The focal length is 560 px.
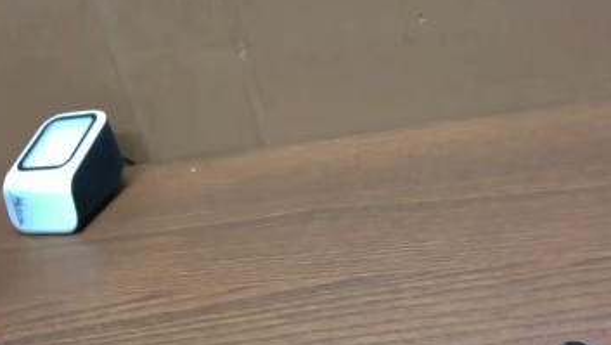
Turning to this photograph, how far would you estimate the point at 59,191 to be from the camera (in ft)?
1.767

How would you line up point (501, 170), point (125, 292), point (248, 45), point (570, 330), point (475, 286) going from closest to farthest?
point (570, 330)
point (475, 286)
point (125, 292)
point (501, 170)
point (248, 45)

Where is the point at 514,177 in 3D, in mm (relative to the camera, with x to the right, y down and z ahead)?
(177, 4, 485)

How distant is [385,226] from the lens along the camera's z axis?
46.0 cm

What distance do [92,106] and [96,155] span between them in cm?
11.2

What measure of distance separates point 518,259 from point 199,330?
22.5 cm

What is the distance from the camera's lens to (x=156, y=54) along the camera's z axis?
0.623m

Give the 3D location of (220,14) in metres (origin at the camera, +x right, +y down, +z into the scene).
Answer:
(-0.091, -0.168, 0.591)

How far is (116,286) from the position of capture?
461 millimetres

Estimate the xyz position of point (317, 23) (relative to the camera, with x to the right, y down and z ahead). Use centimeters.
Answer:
(1.2, -15.5, 58.3)

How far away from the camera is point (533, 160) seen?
502mm

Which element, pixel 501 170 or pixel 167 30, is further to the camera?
pixel 167 30

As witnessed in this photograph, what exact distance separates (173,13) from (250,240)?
0.897ft

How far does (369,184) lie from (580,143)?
0.628 feet

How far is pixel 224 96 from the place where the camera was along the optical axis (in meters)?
0.635

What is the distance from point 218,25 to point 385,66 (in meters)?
0.182

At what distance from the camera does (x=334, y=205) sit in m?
0.505

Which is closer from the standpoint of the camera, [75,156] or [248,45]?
[75,156]

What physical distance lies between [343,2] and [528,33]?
7.27 inches

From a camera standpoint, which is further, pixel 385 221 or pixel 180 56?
pixel 180 56

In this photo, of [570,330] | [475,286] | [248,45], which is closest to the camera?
[570,330]

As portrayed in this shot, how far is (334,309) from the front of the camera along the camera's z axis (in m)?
0.383

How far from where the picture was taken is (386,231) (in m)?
0.452
